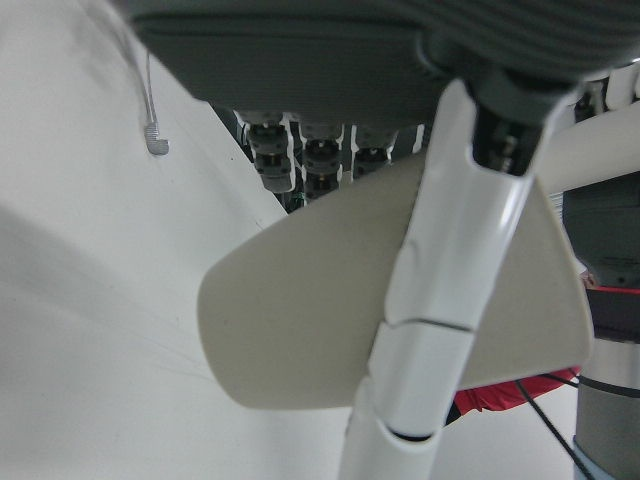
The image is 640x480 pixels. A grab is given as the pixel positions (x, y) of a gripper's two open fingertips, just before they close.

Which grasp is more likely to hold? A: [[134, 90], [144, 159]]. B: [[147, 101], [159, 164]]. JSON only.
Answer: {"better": "B", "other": "misses"}

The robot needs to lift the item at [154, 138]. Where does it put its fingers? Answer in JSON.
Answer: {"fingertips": [[136, 133], [170, 153]]}

